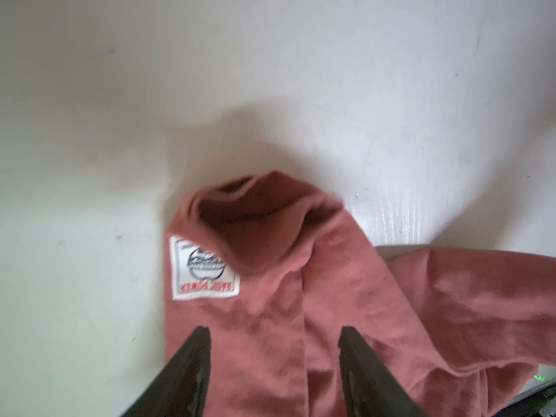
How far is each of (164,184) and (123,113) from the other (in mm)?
36

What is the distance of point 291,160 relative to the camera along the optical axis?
0.136 m

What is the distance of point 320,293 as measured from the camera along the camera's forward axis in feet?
0.495

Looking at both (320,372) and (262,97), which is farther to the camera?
(320,372)

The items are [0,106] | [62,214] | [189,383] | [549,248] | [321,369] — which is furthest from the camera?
[549,248]

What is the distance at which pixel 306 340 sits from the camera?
6.52 inches

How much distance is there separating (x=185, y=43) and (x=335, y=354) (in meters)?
0.205

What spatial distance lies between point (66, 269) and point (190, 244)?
0.075 meters

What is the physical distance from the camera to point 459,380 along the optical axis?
0.213 meters

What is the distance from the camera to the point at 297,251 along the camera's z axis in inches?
5.36

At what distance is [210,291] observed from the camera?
0.140 metres

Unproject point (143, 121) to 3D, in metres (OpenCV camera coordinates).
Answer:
(-0.067, -0.040, 0.115)

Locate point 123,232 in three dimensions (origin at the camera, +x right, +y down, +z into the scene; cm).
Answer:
(-8.9, 1.3, 13.3)

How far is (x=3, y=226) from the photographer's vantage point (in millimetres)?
119

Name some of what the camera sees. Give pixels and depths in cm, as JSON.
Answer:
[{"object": "white sewn label", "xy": [204, 268], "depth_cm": 13.5}]

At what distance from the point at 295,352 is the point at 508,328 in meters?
0.151

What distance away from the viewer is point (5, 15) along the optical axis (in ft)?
0.301
